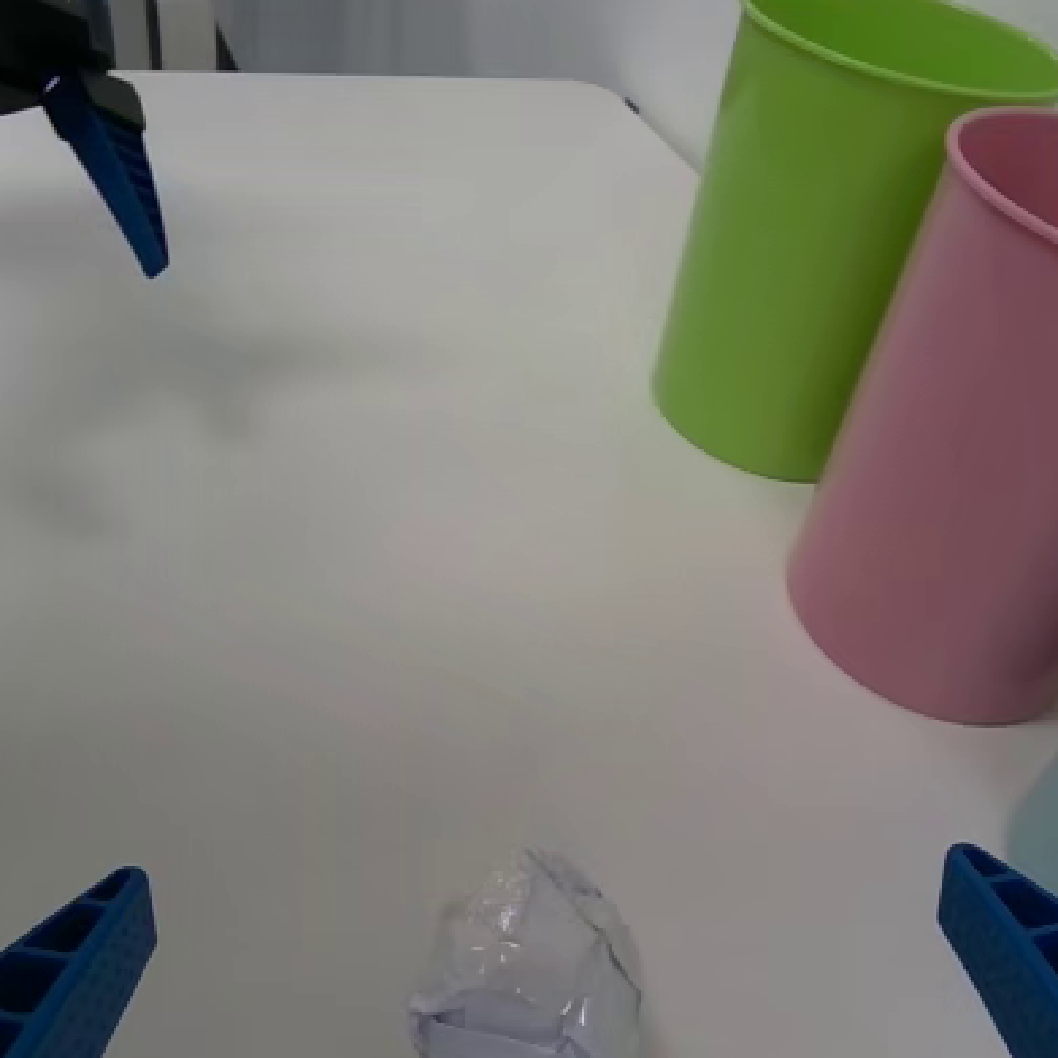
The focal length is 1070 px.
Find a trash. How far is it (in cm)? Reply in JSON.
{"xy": [534, 994], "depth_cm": 29.9}
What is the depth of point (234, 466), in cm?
53.6
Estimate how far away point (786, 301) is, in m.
0.53
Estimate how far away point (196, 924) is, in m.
0.36
